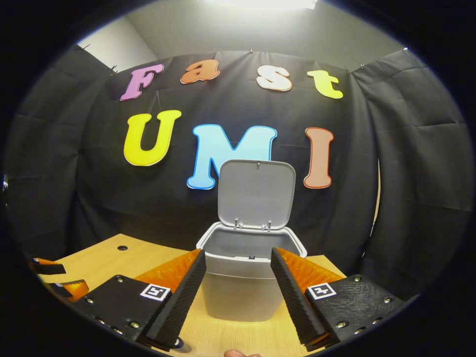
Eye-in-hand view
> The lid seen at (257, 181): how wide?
I'd say 19.2 cm.
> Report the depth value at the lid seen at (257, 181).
Looks like 38.5 cm.
